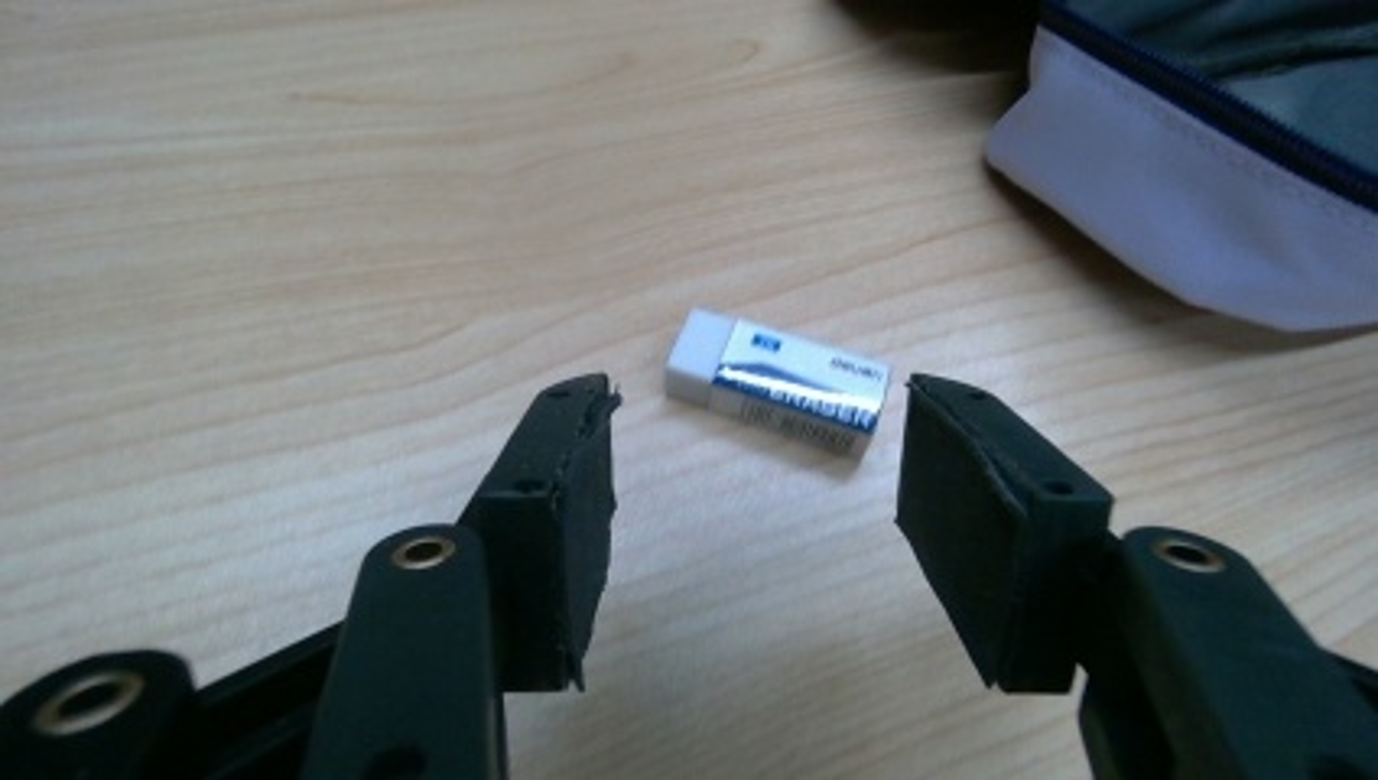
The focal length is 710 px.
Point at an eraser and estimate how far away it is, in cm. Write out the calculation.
Pixel: (778, 381)
Endpoints: (675, 348), (879, 413)
Size in the image = √((879 - 675)² + (413 - 348)²) = 214 px
True size ≈ 4.2 cm
Depth = focal length × true size / size in the image = 710 × 4.2 / 214 = 13.9 cm
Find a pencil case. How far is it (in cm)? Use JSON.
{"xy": [1187, 128], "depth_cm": 14.4}
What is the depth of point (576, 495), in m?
0.078
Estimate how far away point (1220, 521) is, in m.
0.140
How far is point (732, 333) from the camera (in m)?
0.144
